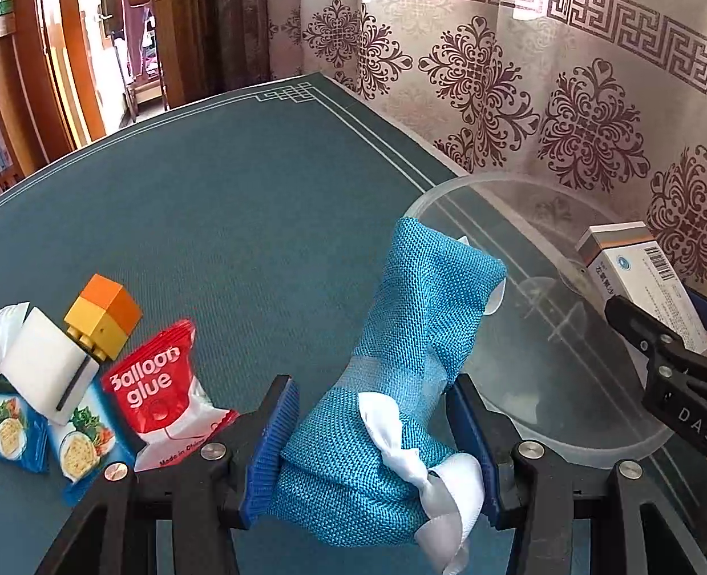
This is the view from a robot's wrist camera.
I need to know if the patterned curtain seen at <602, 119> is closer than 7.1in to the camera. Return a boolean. false
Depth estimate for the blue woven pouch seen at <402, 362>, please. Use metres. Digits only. 0.097
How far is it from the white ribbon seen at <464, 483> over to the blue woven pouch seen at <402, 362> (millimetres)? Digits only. 38
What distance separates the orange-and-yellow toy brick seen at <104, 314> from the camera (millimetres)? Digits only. 168
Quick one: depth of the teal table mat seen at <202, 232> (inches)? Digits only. 10.0
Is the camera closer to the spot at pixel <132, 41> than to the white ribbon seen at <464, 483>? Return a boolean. false
